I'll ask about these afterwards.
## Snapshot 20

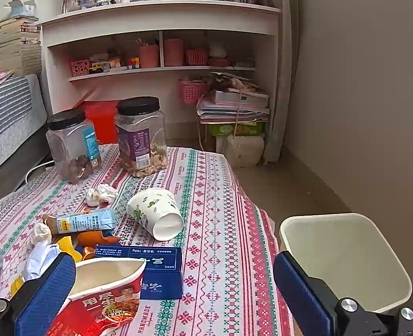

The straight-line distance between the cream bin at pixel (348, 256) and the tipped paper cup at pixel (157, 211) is 42.6 cm.
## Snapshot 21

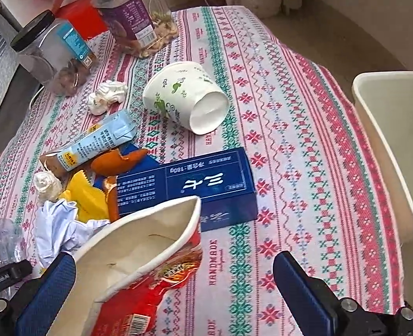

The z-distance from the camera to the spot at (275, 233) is 20.2 cm.
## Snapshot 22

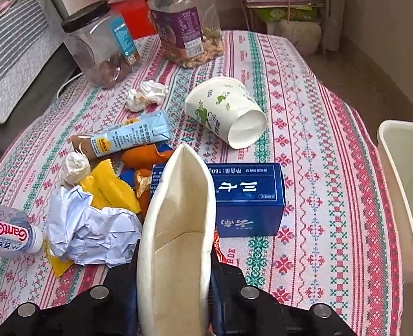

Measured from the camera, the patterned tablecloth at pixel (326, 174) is 24.5 cm away.
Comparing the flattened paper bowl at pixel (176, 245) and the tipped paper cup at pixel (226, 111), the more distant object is the tipped paper cup.
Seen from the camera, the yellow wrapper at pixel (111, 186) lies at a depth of 23.7 cm.
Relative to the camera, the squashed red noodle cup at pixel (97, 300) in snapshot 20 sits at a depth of 19.7 cm.
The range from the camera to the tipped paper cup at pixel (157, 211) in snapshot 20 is 35.4 cm.
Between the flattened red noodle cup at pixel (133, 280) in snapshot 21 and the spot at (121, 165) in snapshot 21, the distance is 14.1 cm.
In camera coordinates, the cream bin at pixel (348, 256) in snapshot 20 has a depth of 44.5 cm.
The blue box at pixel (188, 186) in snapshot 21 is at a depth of 17.9 cm.
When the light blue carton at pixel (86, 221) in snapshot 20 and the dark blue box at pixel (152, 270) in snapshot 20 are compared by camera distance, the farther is the light blue carton.
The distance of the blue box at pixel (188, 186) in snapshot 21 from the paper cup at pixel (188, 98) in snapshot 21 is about 10.0 cm.
